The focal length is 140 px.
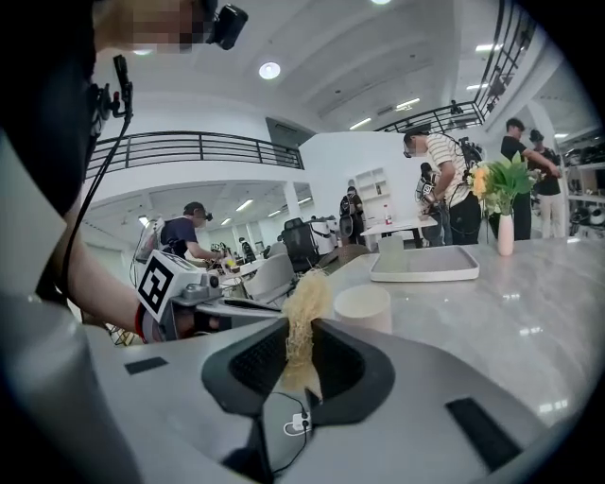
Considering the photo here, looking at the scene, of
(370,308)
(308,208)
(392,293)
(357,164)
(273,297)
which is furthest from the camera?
(308,208)

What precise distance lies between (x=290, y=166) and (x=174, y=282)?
14.750 ft

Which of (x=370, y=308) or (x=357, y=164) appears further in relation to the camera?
(x=357, y=164)

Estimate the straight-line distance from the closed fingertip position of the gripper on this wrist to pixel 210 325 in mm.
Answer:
99

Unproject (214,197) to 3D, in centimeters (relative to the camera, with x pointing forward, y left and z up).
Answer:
(320.7, 226.7, 125.6)

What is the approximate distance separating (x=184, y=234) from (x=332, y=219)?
3093mm

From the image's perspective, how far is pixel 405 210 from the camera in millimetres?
2809

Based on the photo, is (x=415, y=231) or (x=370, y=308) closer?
(x=370, y=308)

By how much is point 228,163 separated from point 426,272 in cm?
353.4

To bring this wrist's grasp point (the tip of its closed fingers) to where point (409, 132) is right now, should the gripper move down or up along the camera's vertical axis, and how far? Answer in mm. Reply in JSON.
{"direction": "up", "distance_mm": 1161}

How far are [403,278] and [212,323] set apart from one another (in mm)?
432

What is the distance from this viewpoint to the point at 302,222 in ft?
7.83

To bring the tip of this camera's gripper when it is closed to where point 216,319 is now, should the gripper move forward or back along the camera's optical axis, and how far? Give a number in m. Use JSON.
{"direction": "forward", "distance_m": 0.021}

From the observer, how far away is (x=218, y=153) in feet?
8.17

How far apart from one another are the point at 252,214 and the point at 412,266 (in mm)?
5119

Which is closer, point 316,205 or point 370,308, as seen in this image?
point 370,308

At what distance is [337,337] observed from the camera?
0.237ft

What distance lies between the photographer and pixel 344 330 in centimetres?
8.0

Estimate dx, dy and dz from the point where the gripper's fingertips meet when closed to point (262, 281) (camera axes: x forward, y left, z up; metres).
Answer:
(0.919, 0.294, -0.210)

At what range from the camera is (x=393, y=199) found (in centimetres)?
290.5

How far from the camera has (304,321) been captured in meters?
0.10

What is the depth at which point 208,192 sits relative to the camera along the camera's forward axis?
9.360 feet

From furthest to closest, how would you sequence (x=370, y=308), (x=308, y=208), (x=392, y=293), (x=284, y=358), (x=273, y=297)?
(x=308, y=208) → (x=273, y=297) → (x=392, y=293) → (x=370, y=308) → (x=284, y=358)

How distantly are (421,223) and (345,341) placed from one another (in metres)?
1.50

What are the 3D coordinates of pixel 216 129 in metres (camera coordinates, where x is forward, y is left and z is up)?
(2.500, 2.052, 2.776)

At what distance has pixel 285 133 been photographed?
4.16 m

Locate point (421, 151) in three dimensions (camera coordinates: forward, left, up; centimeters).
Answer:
(97.6, -112.9, 90.1)
